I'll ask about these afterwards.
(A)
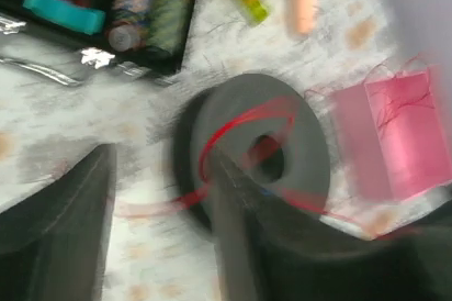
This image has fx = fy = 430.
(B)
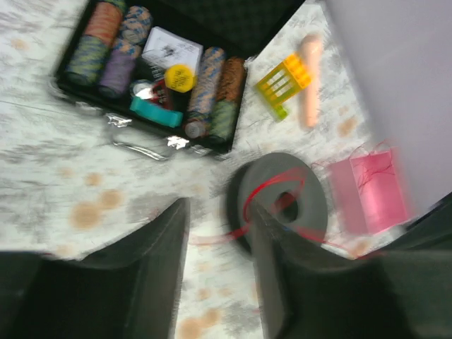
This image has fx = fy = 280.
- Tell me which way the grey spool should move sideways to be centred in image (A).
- left
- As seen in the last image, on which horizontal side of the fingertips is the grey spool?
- right
